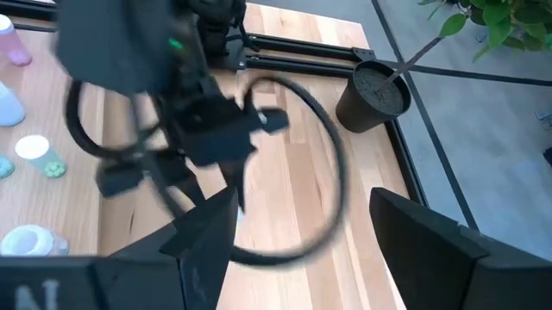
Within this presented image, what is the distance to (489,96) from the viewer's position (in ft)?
8.096

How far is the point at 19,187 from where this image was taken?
309mm

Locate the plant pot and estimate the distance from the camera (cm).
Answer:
[372, 95], 50.6 cm

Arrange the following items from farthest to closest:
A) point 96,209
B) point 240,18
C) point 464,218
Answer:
point 464,218 > point 240,18 > point 96,209

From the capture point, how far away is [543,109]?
2.678m

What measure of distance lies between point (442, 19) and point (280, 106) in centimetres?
321.7

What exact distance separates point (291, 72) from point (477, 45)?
319.4 centimetres

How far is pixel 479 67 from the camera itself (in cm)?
264.6

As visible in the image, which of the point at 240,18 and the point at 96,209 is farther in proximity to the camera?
the point at 240,18

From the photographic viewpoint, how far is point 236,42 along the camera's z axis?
532 millimetres

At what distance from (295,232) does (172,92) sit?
0.978ft

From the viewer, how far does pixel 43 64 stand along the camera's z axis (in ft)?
1.251

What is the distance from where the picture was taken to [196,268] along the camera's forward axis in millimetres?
69

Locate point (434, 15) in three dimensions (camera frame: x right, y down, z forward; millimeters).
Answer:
(1635, -1461, 2869)

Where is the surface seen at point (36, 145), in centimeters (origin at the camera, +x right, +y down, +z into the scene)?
(-24.6, -0.9, 27.5)

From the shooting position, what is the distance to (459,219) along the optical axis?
1717 mm

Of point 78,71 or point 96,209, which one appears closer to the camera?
point 78,71

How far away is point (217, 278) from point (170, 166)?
0.573 ft
